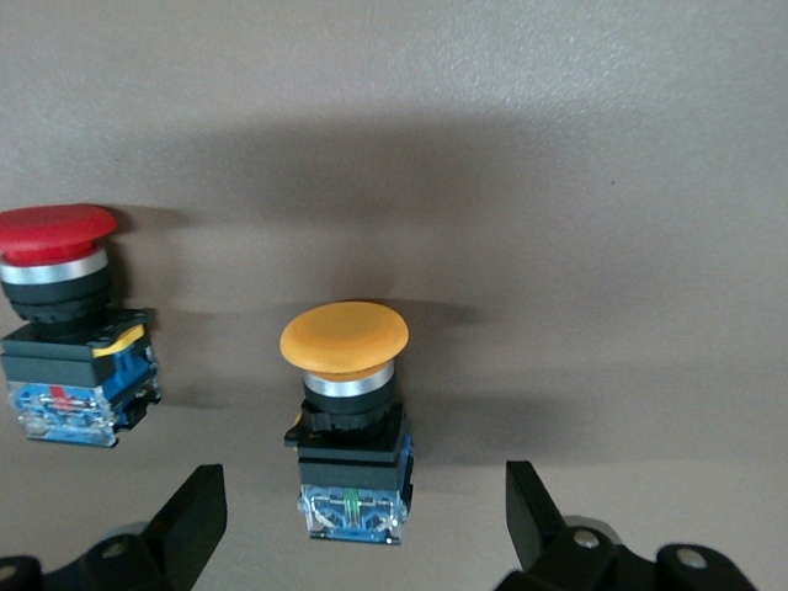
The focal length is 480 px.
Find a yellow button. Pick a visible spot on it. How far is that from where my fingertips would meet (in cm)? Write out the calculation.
Where the fingertips would meet: pixel (365, 470), depth ≈ 16.4 cm
Yellow button: pixel (340, 341), depth ≈ 14.4 cm
Ahead = object depth − fingertip depth = 14.4 − 16.4 = -2.0 cm
Right of the fingertips ≈ -0.6 cm
Down from the fingertips ≈ -4.6 cm
Straight-line distance = √(ahead² + right² + down²) = √((-2.0)² + (-0.6)² + (-4.6)²) = 5.1 cm
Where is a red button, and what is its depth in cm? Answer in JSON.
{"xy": [51, 234], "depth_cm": 14.3}
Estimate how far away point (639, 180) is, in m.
0.142
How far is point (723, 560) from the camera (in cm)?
9.5
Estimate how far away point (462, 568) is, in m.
0.202
